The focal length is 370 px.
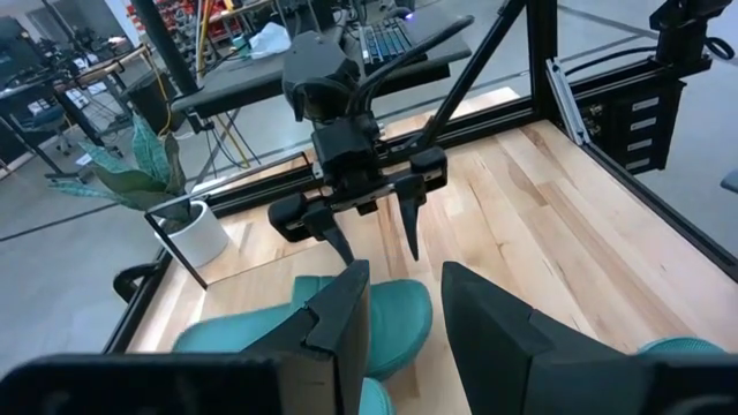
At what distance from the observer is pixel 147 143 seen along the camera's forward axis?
1.868ft

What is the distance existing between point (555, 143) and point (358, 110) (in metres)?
0.408

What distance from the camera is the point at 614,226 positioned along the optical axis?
0.455 meters

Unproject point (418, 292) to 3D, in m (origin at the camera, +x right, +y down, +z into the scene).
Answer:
(0.046, 0.081, 0.375)

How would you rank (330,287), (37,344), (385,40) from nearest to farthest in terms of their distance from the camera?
(330,287) < (385,40) < (37,344)

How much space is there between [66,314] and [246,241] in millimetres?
2201

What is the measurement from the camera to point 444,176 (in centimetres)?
37.7

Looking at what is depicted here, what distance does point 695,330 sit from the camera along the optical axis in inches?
13.40

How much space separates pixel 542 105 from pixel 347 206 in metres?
0.465

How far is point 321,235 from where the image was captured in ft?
1.226

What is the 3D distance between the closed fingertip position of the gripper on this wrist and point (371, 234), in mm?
471

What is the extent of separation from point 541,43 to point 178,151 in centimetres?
60.3

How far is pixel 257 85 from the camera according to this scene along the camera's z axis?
0.941 meters

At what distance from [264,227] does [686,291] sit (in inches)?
23.52

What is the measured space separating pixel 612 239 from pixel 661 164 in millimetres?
445

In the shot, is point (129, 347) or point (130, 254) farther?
point (130, 254)

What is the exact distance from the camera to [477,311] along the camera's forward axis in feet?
0.255

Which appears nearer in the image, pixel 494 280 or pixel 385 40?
pixel 494 280

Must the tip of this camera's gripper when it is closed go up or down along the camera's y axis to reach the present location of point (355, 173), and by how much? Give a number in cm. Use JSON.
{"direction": "up", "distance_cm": 5.6}

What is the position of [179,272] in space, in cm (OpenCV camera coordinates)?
(-33.5, 10.7, 64.5)

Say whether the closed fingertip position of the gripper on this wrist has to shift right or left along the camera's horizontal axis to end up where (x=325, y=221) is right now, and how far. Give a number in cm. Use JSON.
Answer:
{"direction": "left", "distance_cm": 5.5}

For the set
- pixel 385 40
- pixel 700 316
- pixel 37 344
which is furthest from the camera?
pixel 37 344

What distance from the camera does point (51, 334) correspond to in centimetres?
202.4

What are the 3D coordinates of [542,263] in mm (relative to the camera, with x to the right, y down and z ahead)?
(204, 63, 445)

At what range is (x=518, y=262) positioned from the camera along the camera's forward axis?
45.7cm

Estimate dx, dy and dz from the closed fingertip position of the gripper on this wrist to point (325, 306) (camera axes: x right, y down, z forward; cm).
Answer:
(-1.9, 0.0, -3.4)

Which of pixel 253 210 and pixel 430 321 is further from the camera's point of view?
pixel 253 210
